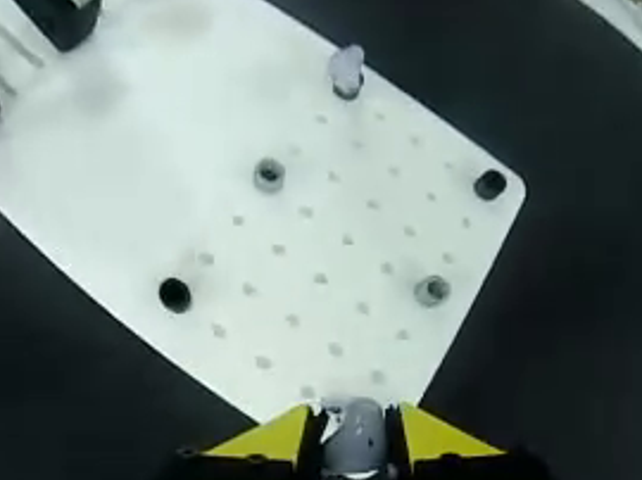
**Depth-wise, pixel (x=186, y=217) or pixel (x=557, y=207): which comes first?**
Pixel (x=186, y=217)

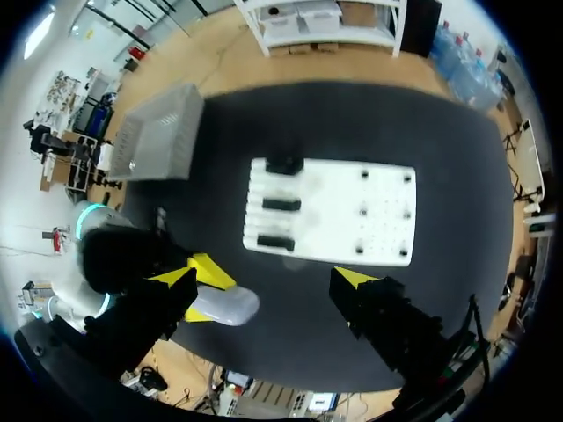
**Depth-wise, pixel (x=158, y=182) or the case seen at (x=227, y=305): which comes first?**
The case seen at (x=227, y=305)

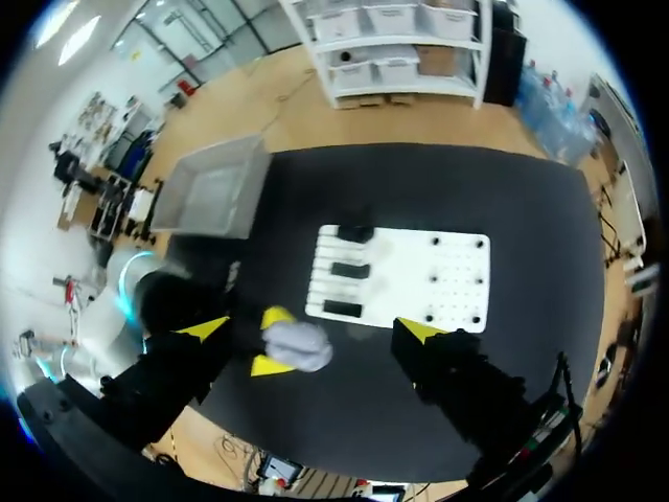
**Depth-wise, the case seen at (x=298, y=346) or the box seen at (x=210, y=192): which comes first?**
The case

